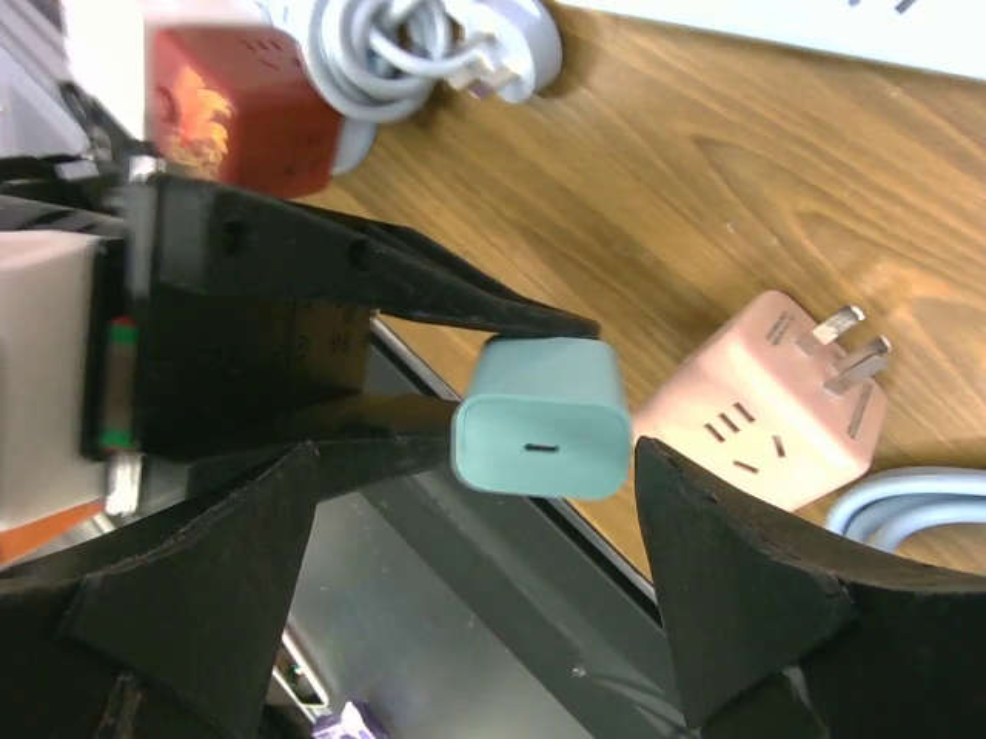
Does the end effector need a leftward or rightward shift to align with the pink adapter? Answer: right
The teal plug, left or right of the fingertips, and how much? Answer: right by 0.016 m
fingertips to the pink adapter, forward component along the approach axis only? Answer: approx. 0.025 m
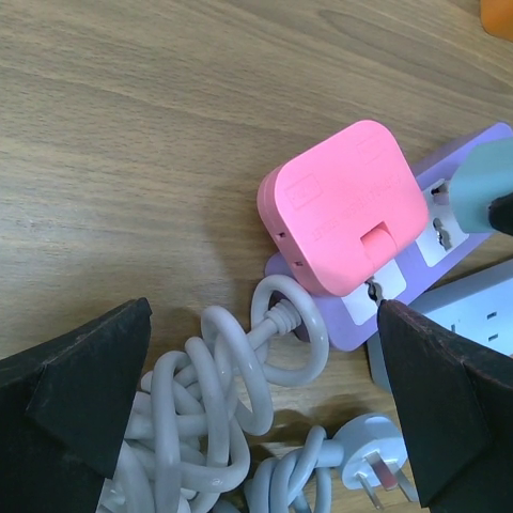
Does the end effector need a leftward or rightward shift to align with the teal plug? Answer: right
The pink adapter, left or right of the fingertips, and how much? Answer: right by 0.030 m
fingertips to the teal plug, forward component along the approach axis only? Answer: approx. 0.045 m
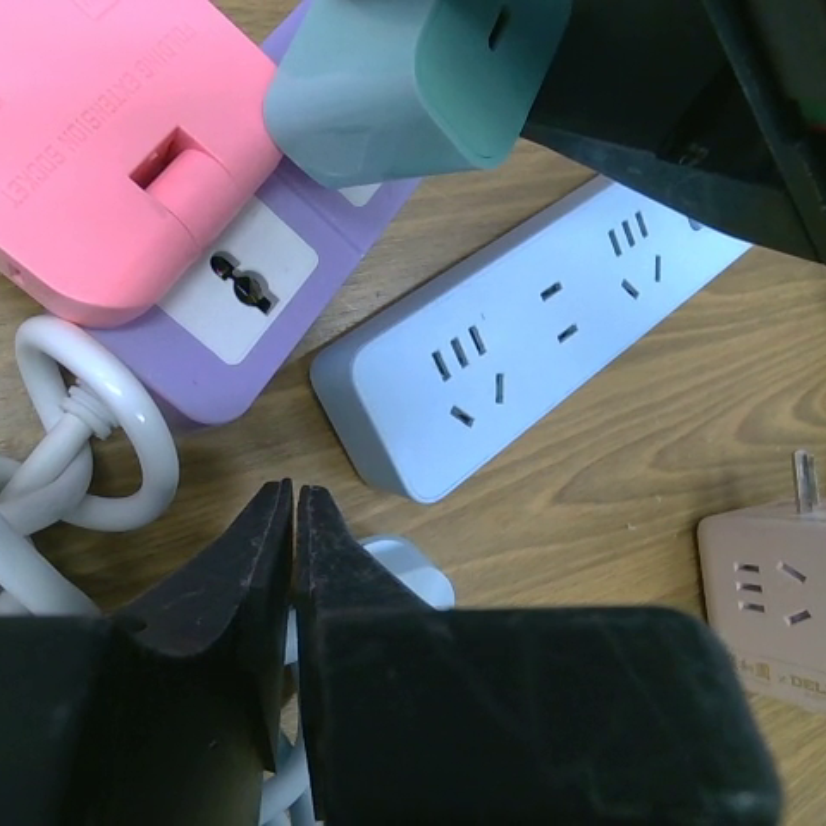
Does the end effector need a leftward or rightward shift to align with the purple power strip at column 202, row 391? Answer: left
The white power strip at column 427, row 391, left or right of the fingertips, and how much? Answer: right by 0.031 m
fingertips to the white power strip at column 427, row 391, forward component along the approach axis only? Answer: approx. 0.026 m
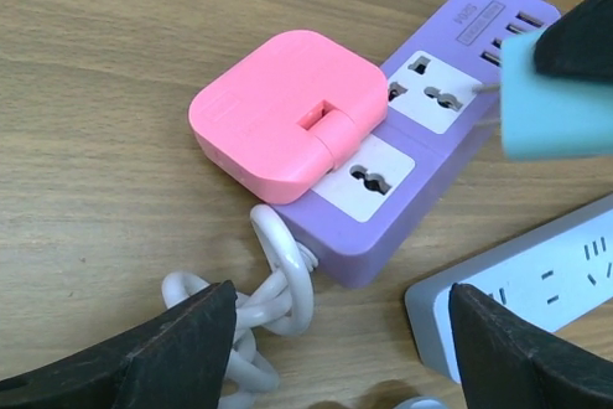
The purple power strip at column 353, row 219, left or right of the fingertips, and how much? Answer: right by 0.003 m
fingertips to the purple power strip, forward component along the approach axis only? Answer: approx. 0.031 m
